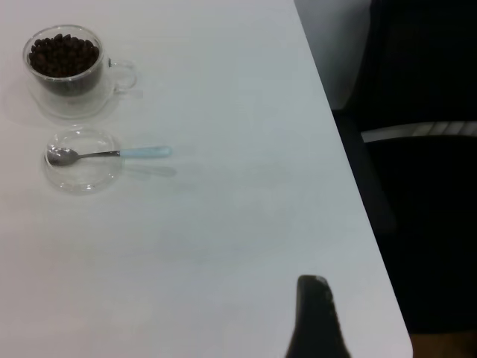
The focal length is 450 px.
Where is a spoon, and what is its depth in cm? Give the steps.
Position in the image: (58, 156)
Edge pixels: (46, 156), (169, 155)
Size in the image = sqrt((169 - 46)^2 + (156 - 155)^2) = 123 px
True size: about 13.9 cm
Distance = focal length * true size / size in the image = 450 * 13.9 / 123 = 50.9 cm
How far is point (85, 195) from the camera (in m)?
0.510
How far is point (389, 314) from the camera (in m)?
0.476
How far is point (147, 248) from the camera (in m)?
0.485
